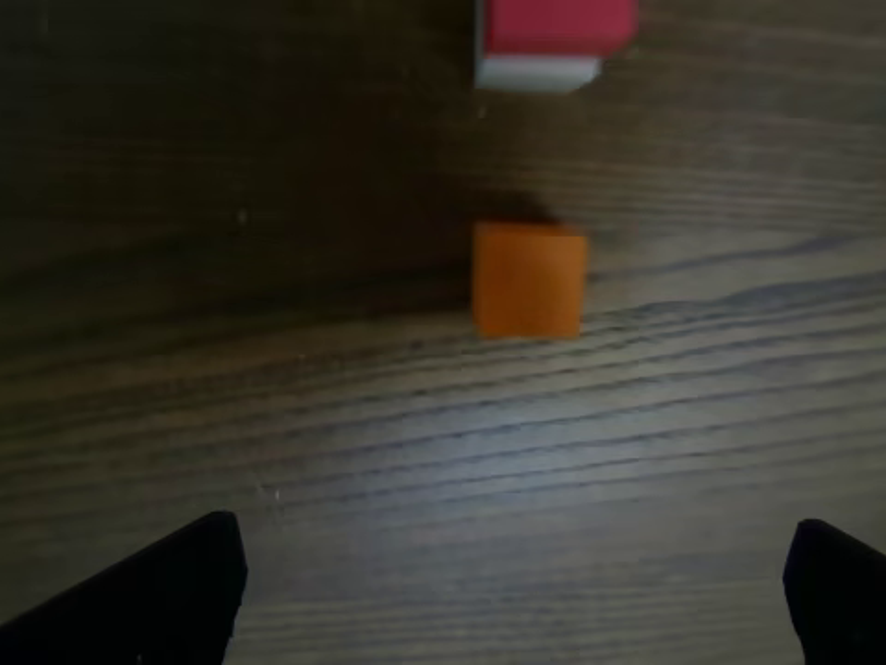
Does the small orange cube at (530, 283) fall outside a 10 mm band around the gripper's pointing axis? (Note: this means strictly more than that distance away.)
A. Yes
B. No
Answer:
A
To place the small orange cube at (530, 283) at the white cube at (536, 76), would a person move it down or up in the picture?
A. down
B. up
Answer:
B
